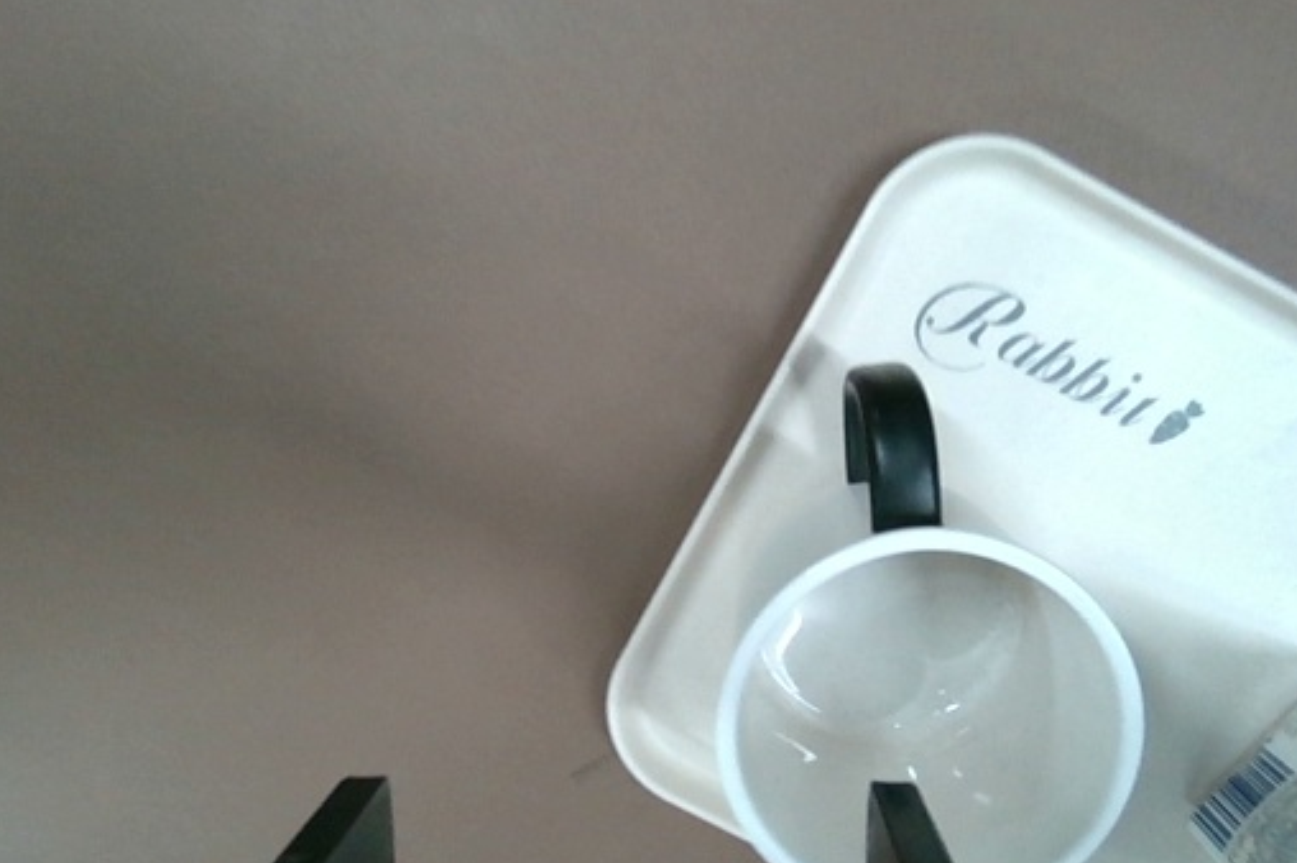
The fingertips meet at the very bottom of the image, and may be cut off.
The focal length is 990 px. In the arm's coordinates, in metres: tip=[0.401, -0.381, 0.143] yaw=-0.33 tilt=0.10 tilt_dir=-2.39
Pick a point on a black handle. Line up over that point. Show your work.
Black handle: at (889, 412)
Spot straight below the gripper: (677, 598)
Offset right in the picture ≈ 0.053 m
Offset up in the picture ≈ 0.064 m
Picture right, in the arm's axes = (cos(yaw), sin(yaw)) = (cos(-0.33), sin(-0.33)) = (0.946, -0.324)
Picture up, in the arm's axes = (-sin(yaw), cos(yaw)) = (0.324, 0.946)
Move = offset right × picture right + offset up × picture up = 0.053 × (0.946, -0.324) + 0.064 × (0.324, 0.946) = (0.071, 0.043) m
Target = tip + move = (0.401, -0.381) + (0.071, 0.043) = (0.472, -0.338) m
Length of the move = √(0.071² + 0.043²) = 0.083 m
Lined up already (within 0.02 m)? 0.083 ≥ 0.02, so no
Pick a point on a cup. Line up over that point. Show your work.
Cup: at (933, 657)
Spot straight below the gripper: (677, 598)
Offset right in the picture ≈ 0.078 m
Offset up in the picture ≈ -0.021 m
Picture right, in the arm's axes = (cos(yaw), sin(yaw)) = (cos(-0.33), sin(-0.33)) = (0.946, -0.324)
Picture up, in the arm's axes = (-sin(yaw), cos(yaw)) = (0.324, 0.946)
Move = offset right × picture right + offset up × picture up = 0.078 × (0.946, -0.324) + (-0.021) × (0.324, 0.946) = (0.067, -0.045) m
Target = tip + move = (0.401, -0.381) + (0.067, -0.045) = (0.468, -0.426) m
Length of the move = √(0.067² + (-0.045)²) = 0.081 m
Lined up already (within 0.02 m)? 0.081 ≥ 0.02, so no
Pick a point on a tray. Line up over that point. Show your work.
Tray: at (1270, 488)
Spot straight below the gripper: (677, 598)
Offset right in the picture ≈ 0.176 m
Offset up in the picture ≈ 0.032 m
Picture right, in the arm's axes = (cos(yaw), sin(yaw)) = (cos(-0.33), sin(-0.33)) = (0.946, -0.324)
Picture up, in the arm's axes = (-sin(yaw), cos(yaw)) = (0.324, 0.946)
Move = offset right × picture right + offset up × picture up = 0.176 × (0.946, -0.324) + 0.032 × (0.324, 0.946) = (0.177, -0.027) m
Target = tip + move = (0.401, -0.381) + (0.177, -0.027) = (0.578, -0.408) m
Length of the move = √(0.177² + (-0.027)²) = 0.179 m
Lined up already (within 0.02 m)? 0.179 ≥ 0.02, so no
